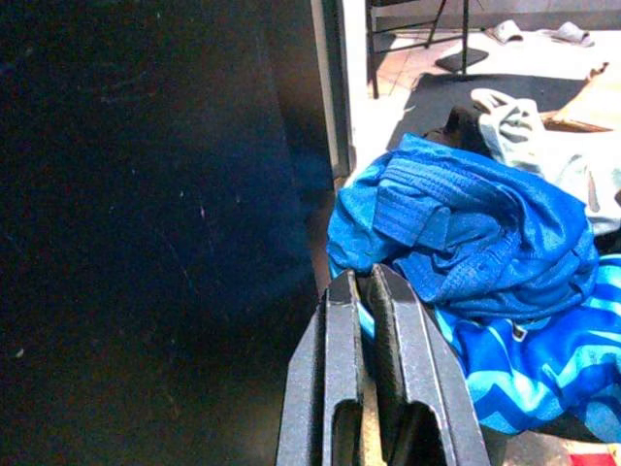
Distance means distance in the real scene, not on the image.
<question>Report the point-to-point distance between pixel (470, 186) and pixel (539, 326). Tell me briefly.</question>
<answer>As the crow flies, pixel (470, 186) to pixel (539, 326) is 131 mm.</answer>
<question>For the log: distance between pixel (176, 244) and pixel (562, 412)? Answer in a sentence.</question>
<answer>Pixel (562, 412) lies at a distance from pixel (176, 244) of about 320 mm.</answer>
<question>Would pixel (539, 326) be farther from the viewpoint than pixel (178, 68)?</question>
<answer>Yes.</answer>
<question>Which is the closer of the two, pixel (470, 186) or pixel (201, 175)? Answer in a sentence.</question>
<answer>Comparing pixel (470, 186) with pixel (201, 175), the nearer to the camera is pixel (201, 175).</answer>
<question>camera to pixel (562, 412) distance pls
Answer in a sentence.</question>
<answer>The estimated depth of pixel (562, 412) from the camera is 315 mm.</answer>
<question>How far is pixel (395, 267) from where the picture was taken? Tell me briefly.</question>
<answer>Pixel (395, 267) sits 393 mm from the camera.</answer>
